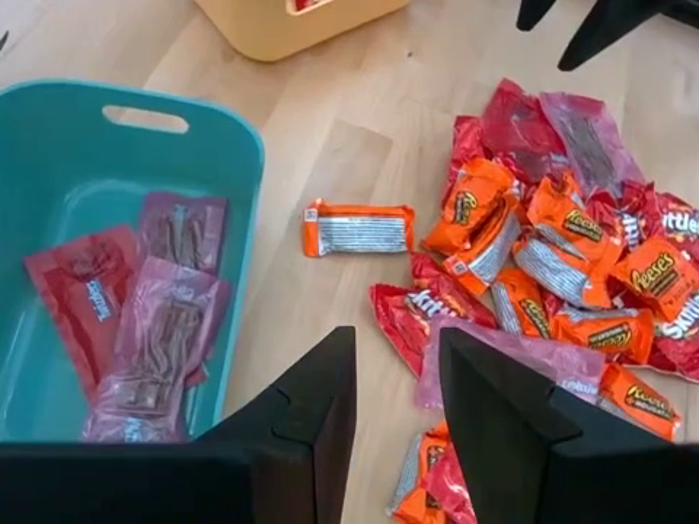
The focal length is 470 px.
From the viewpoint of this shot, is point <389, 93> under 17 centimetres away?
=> No.
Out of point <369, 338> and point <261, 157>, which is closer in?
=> Point <261, 157>.
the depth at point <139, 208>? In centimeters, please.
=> Roughly 31.1 centimetres.
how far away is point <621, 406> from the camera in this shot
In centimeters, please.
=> Roughly 30.0 centimetres.
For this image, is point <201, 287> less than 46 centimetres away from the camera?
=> Yes.
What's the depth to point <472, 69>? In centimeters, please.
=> Roughly 41.4 centimetres.
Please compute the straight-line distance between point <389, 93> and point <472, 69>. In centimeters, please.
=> Roughly 8.6 centimetres.
